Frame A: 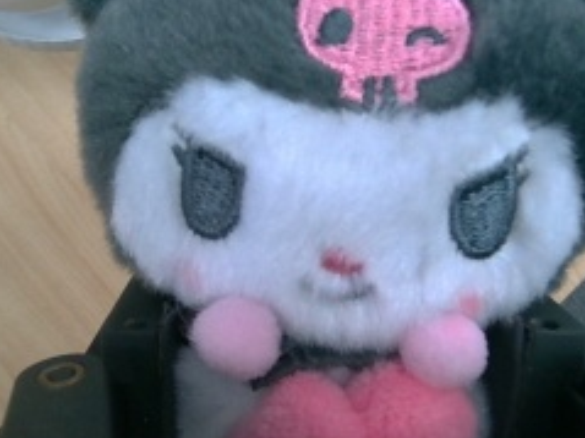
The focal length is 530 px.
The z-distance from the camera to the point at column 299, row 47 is 6.3 cm.
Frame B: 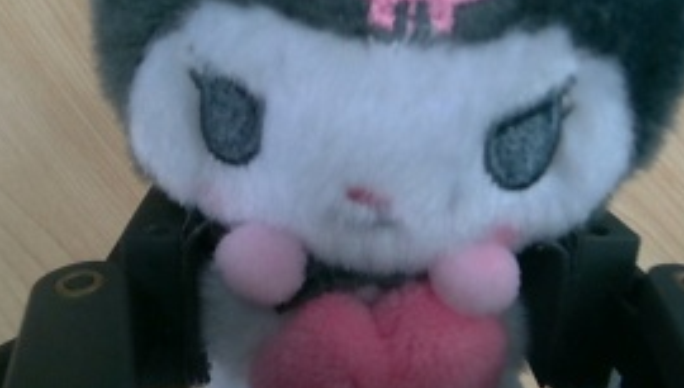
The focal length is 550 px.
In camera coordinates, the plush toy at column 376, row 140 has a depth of 6.3 cm.
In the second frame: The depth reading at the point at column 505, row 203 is 7.1 cm.
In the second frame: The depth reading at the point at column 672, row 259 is 31.3 cm.
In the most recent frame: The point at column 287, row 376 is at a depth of 7.2 cm.
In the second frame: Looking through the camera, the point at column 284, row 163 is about 6.6 cm away.
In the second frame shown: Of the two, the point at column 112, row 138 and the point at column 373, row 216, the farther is the point at column 112, row 138.
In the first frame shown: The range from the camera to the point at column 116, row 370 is 7.3 cm.
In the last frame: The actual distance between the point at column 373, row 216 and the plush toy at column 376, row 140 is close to 1.0 cm.
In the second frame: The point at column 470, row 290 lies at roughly 7.2 cm from the camera.
